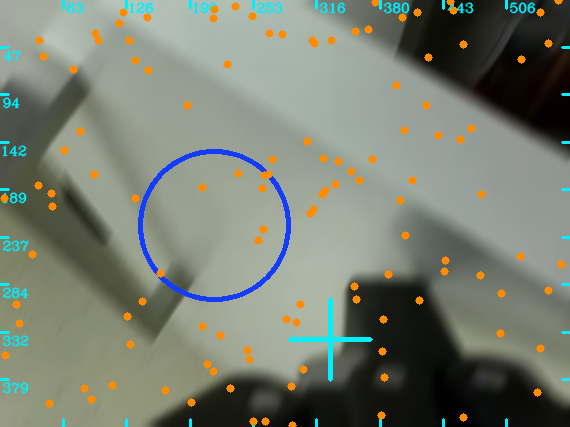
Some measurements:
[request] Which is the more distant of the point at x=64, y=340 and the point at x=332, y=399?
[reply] the point at x=64, y=340
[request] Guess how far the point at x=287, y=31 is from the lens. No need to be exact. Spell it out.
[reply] one hundred forty-four millimetres
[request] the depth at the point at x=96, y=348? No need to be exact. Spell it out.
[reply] nine hundred fifty-five millimetres
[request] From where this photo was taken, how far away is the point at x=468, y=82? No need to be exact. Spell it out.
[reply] eight hundred thirty-two millimetres
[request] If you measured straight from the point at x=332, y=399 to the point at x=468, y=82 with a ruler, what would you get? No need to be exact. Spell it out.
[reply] seven hundred thirty-five millimetres
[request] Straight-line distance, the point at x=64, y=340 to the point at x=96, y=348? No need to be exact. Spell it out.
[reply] thirty-six millimetres
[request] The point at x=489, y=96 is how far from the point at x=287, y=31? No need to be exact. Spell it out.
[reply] seven hundred fifty-six millimetres
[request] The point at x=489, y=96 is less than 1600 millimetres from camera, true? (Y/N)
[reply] Y
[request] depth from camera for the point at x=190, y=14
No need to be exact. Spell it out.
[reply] one hundred forty-four millimetres
